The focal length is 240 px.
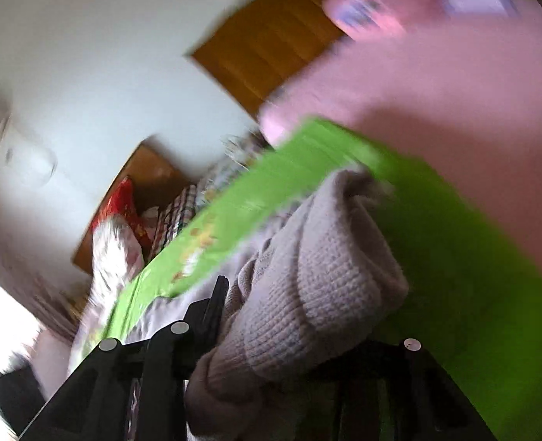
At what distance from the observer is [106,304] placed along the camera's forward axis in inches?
51.45

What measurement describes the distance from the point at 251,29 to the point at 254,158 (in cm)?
79.9

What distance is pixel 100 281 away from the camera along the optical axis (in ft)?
4.418

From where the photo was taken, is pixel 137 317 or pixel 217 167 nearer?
pixel 137 317

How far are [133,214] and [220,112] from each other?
88.5 cm

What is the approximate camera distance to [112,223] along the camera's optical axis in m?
1.268

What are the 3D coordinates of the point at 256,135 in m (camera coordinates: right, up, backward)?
(-0.086, 0.528, -1.415)

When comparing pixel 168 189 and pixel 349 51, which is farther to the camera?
pixel 168 189

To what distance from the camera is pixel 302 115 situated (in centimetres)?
76.7

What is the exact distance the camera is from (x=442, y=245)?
144mm

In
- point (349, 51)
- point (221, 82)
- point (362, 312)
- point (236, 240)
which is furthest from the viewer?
point (221, 82)

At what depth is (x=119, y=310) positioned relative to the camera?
562 mm

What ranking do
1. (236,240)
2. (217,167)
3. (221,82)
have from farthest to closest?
(217,167), (221,82), (236,240)

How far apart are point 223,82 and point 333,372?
147.2 centimetres

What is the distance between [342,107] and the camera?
1.976 ft

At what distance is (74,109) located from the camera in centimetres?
111.9

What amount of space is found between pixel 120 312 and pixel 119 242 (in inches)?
32.50

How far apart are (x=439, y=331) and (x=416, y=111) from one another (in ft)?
1.439

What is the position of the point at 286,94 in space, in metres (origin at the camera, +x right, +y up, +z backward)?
(0.082, 0.617, -1.061)

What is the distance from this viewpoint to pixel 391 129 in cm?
40.6

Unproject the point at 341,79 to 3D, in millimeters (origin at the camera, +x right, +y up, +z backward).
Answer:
(265, 515, -739)

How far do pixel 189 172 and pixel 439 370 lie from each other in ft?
5.605
